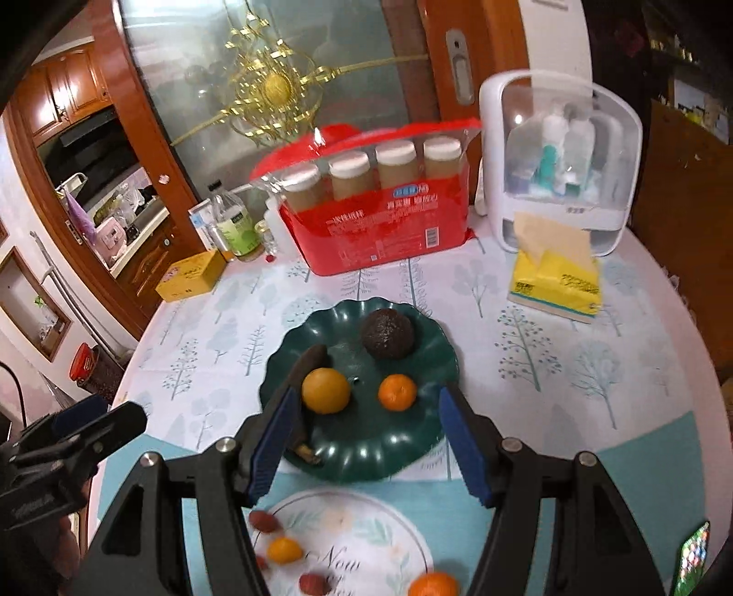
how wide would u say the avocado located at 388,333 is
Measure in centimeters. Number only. 6.2
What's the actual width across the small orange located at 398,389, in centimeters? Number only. 4.0
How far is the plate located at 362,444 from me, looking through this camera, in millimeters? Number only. 279
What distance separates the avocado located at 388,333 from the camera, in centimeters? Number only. 30.7
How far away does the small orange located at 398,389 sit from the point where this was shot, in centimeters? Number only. 28.0
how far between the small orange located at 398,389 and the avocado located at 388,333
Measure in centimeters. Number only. 6.3
